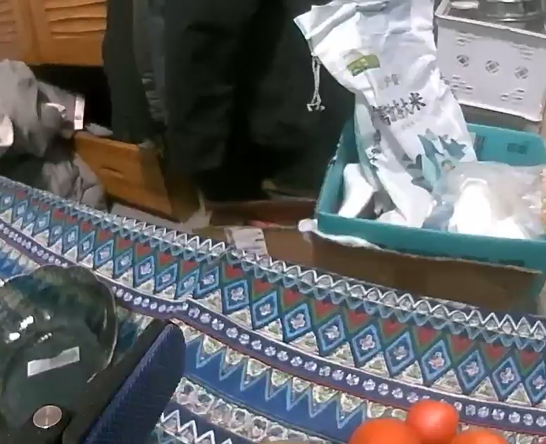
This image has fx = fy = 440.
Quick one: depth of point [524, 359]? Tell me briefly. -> Approximately 361 mm.
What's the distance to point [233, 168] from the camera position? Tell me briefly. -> Looks like 992 mm.
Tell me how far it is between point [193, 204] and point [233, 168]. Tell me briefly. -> The distance is about 204 mm.
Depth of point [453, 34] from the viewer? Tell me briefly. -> It's roughly 643 mm from the lens.
